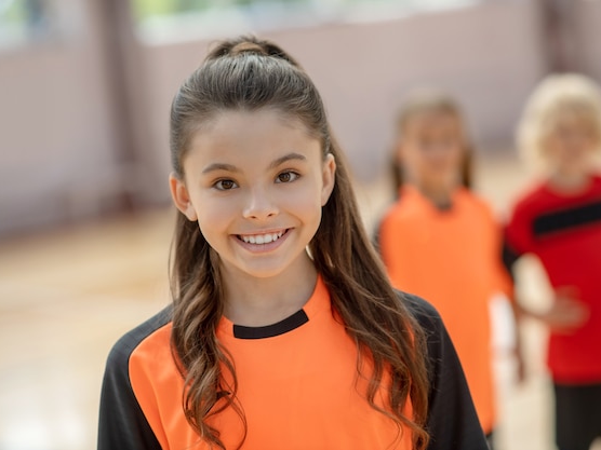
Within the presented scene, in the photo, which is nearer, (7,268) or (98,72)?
(7,268)

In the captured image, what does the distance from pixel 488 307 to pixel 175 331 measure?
2.48 meters

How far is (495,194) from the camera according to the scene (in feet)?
52.6

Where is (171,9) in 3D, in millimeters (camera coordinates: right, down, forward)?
(-1384, -2316, 19931)

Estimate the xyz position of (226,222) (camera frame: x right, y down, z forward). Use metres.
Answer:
(-0.11, 0.00, 2.67)

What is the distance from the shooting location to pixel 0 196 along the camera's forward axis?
17.8m

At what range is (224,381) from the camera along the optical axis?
2.74 m

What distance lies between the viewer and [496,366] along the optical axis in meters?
8.47

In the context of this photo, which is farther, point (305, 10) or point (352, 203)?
point (305, 10)

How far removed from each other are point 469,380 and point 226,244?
7.54 ft

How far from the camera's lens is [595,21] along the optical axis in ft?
78.7

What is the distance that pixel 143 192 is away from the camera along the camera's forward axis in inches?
743

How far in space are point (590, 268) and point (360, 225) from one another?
250 centimetres

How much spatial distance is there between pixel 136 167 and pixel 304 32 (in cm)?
281

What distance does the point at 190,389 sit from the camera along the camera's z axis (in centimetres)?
269

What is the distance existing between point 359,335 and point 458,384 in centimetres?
18

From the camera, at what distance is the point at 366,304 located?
2858mm

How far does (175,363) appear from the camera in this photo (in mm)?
2762

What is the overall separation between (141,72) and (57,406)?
10438 mm

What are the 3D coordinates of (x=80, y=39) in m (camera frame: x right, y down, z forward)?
(-2.20, -1.86, 18.65)

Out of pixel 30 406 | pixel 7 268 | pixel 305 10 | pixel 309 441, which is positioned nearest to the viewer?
pixel 309 441

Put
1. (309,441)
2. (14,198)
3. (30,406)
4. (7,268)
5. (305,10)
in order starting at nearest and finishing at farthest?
(309,441), (30,406), (7,268), (14,198), (305,10)

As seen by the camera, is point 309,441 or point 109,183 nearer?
point 309,441
